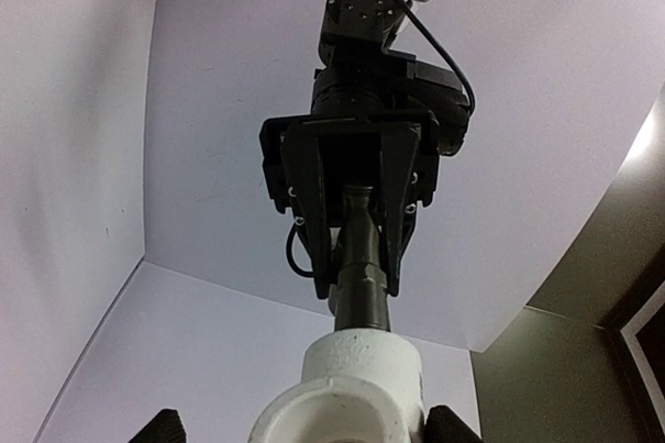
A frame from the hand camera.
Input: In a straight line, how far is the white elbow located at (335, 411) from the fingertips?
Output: 0.6 inches.
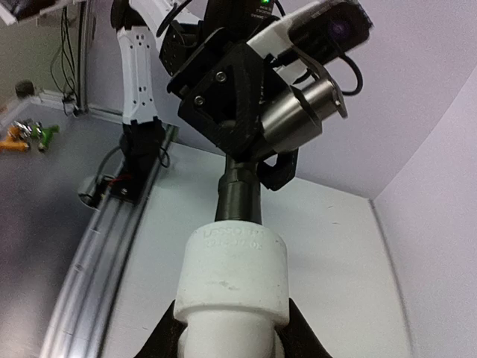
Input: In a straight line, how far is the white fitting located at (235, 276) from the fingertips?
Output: 1.5 inches.
